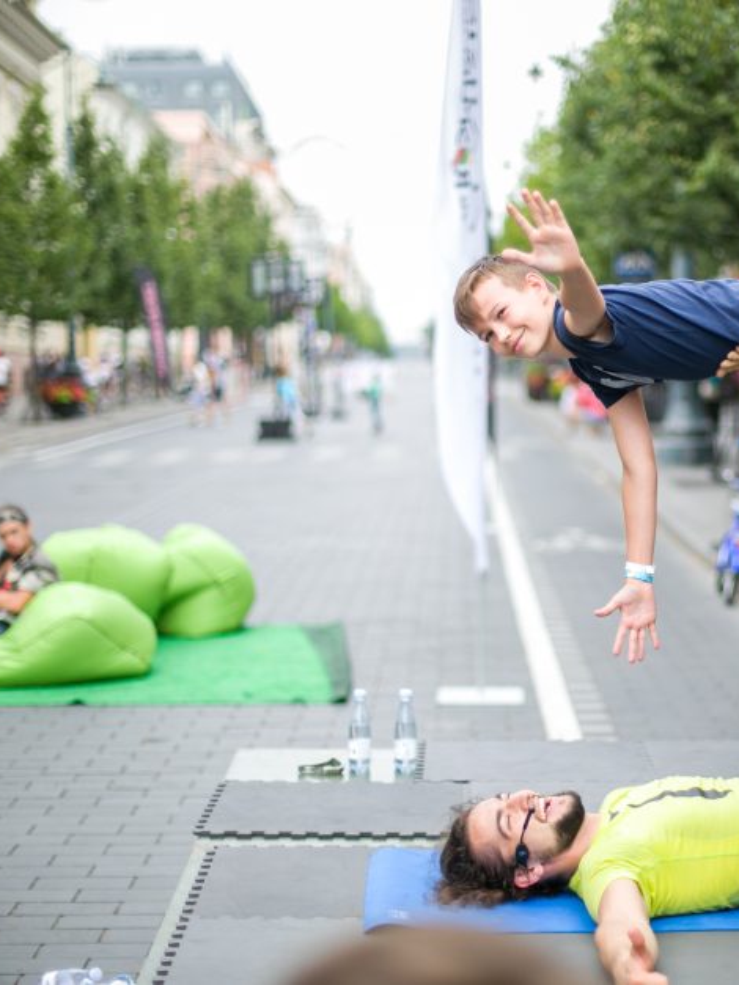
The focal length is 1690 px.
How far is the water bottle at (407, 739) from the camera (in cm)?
648.0
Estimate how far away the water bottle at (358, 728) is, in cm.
650.8
